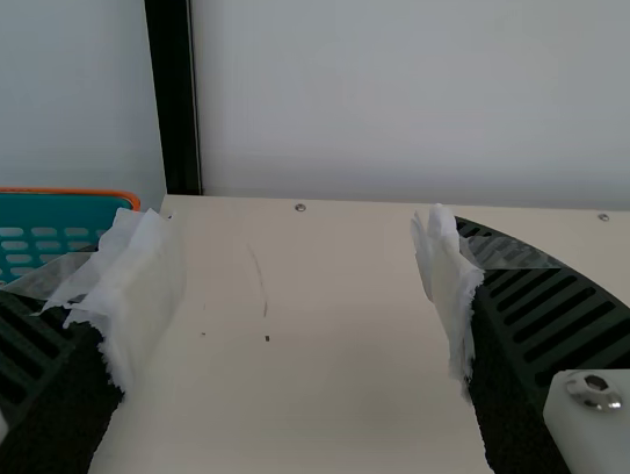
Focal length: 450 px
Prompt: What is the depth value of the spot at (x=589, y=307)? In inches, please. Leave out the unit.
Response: 3.3

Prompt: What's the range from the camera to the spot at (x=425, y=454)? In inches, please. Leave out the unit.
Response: 14.4

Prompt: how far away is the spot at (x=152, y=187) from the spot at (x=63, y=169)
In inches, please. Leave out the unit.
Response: 4.5

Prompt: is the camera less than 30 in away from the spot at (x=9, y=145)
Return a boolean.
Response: true

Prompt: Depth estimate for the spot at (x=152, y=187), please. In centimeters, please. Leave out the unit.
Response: 63.2

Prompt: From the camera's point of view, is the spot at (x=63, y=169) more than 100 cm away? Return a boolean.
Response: false

